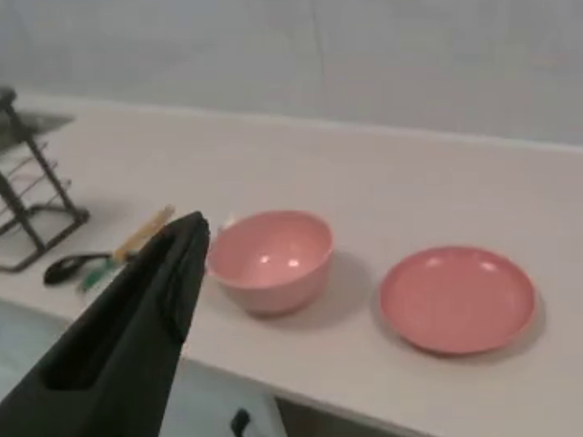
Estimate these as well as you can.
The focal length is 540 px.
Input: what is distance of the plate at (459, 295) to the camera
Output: That's 57.6 cm.
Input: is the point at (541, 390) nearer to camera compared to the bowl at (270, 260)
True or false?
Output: true
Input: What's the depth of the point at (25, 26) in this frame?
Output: Maybe 137.7 cm.
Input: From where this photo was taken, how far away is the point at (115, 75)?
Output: The point at (115, 75) sits about 130.8 cm away.
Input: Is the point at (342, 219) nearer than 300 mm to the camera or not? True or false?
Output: false
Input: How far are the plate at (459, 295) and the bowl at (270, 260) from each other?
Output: Estimated: 23.6 cm.
